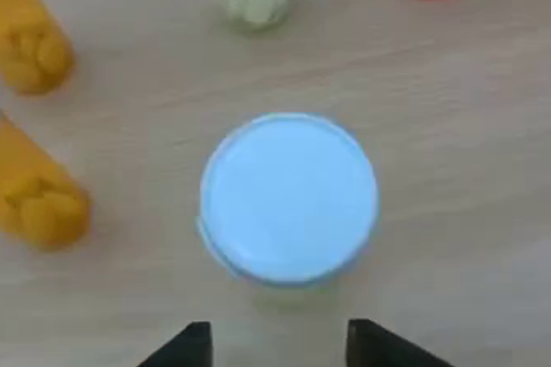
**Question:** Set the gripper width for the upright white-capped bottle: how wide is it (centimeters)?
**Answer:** approx. 2.6 cm

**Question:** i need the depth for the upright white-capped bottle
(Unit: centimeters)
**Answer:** approx. 7.8 cm

